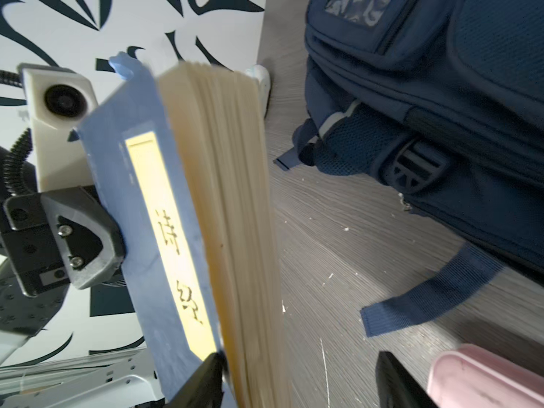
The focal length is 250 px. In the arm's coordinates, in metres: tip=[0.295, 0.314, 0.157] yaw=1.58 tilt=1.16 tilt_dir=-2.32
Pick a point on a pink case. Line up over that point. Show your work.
Pink case: at (499, 402)
Going straight down, the gripper lands at: (478, 325)
Offset right in the picture ≈ 0.018 m
Offset up in the picture ≈ -0.030 m
Picture right, in the arm's axes = (cos(yaw), sin(yaw)) = (cos(1.58), sin(1.58)) = (-0.009, 1.000)
Picture up, in the arm's axes = (-sin(yaw), cos(yaw)) = (-1.000, -0.009)
Move = offset right × picture right + offset up × picture up = 0.018 × (-0.009, 1.000) + (-0.030) × (-1.000, -0.009) = (0.030, 0.018) m
Goal = tip + move = (0.295, 0.314) + (0.030, 0.018) = (0.325, 0.332) m
Distance to move = √(0.030² + 0.018²) = 0.035 m
Lined up before moving (within 0.02 m)? 0.035 ≥ 0.02, so no
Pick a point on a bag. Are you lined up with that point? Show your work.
Bag: at (541, 118)
Going straight down, the gripper lands at: (478, 325)
Offset right in the picture ≈ 0.064 m
Offset up in the picture ≈ 0.086 m
Picture right, in the arm's axes = (cos(yaw), sin(yaw)) = (cos(1.58), sin(1.58)) = (-0.009, 1.000)
Picture up, in the arm's axes = (-sin(yaw), cos(yaw)) = (-1.000, -0.009)
Move = offset right × picture right + offset up × picture up = 0.064 × (-0.009, 1.000) + 0.086 × (-1.000, -0.009) = (-0.087, 0.063) m
Goal = tip + move = (0.295, 0.314) + (-0.087, 0.063) = (0.208, 0.377) m
Distance to move = √((-0.087)² + 0.063²) = 0.107 m
Lined up (within 0.02 m)? 0.107 ≥ 0.02, so no
